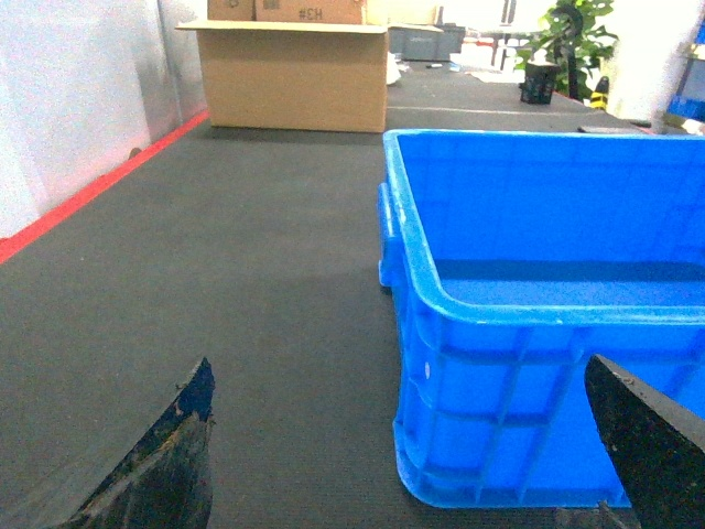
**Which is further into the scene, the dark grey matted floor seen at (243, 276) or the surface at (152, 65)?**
the surface at (152, 65)

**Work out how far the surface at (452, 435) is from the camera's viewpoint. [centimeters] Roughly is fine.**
~27 cm

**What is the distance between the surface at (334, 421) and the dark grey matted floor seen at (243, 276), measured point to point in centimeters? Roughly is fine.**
~25 cm

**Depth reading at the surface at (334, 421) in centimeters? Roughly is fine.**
~36 cm

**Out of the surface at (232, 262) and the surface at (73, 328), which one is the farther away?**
the surface at (232, 262)

